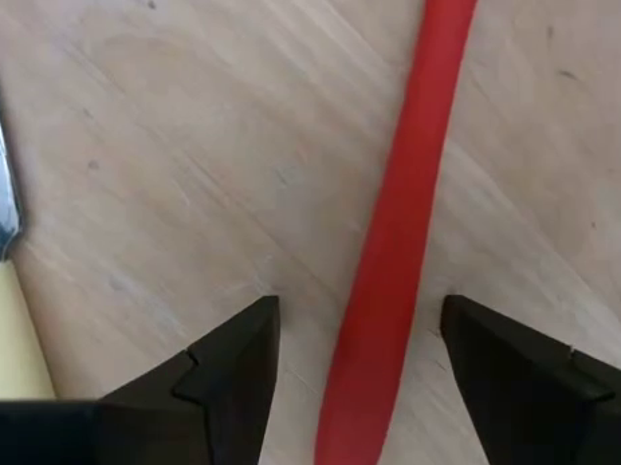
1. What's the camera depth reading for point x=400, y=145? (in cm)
About 9cm.
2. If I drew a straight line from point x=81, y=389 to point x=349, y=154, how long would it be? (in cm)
Estimated: 8cm.
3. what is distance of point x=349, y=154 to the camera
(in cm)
I'd estimate 9cm.
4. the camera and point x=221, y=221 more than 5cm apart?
yes
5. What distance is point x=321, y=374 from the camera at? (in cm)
I'd say 10cm.
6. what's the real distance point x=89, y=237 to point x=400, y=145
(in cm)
About 7cm apart.
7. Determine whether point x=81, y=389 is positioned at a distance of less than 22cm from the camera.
yes
